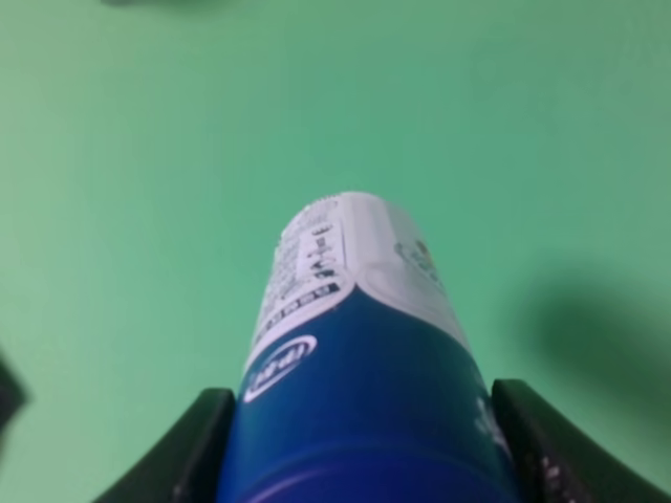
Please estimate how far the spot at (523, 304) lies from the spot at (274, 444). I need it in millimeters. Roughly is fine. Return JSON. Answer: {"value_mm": 246}
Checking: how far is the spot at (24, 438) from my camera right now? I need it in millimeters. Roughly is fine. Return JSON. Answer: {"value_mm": 415}
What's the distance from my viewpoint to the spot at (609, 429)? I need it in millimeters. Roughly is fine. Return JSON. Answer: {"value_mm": 292}
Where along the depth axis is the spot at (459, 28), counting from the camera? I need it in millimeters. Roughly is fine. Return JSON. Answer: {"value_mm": 331}
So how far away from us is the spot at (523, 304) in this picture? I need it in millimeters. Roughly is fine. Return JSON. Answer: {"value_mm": 310}
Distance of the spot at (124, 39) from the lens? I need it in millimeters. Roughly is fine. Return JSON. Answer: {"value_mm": 410}
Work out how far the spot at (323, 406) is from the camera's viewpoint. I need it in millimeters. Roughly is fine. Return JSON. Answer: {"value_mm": 89}
